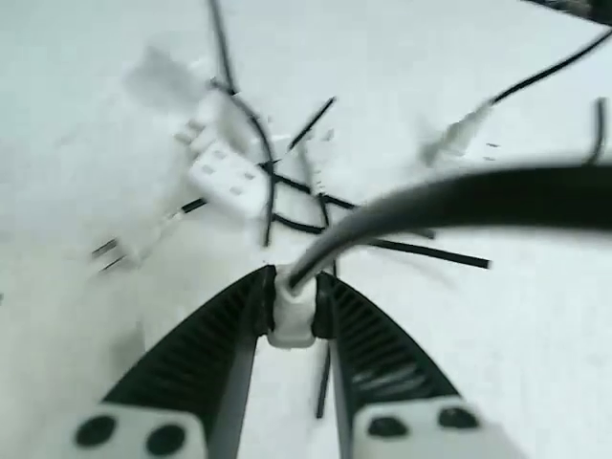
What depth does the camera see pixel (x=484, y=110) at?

It's roughly 243 mm from the lens.

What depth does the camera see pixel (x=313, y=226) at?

It's roughly 265 mm from the lens.

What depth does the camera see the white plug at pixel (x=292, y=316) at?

It's roughly 122 mm from the lens.

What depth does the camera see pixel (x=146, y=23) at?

It's roughly 340 mm from the lens.

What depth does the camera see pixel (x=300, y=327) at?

It's roughly 125 mm from the lens.

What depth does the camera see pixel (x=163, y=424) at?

It's roughly 72 mm from the lens.

